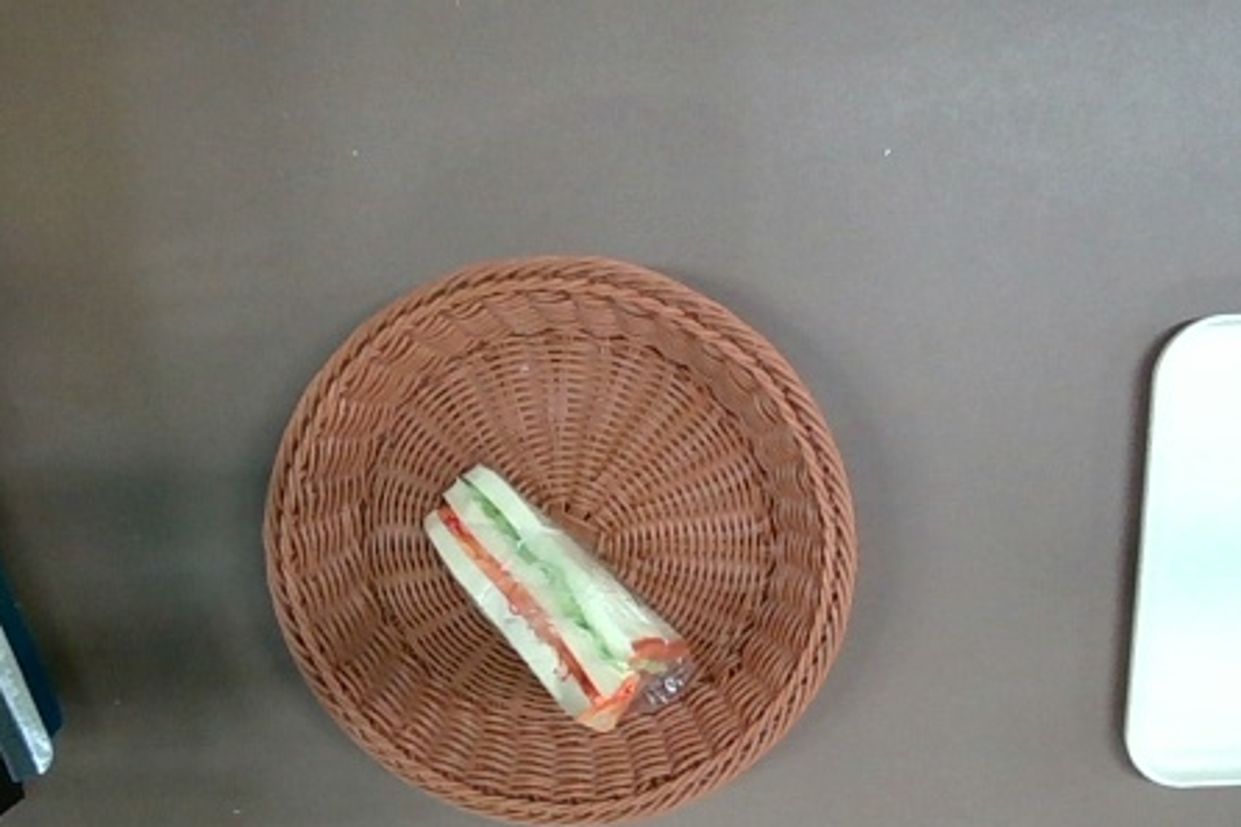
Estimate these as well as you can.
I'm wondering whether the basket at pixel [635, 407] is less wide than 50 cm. yes
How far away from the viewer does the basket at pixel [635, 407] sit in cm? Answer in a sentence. The basket at pixel [635, 407] appears at a camera distance of 55 cm.
